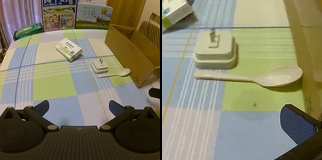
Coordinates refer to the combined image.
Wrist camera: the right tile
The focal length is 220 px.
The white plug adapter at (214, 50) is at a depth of 33cm.
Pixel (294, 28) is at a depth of 34cm.
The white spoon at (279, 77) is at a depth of 31cm.
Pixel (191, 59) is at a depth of 35cm.
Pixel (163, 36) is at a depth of 39cm.
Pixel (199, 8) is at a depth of 44cm.
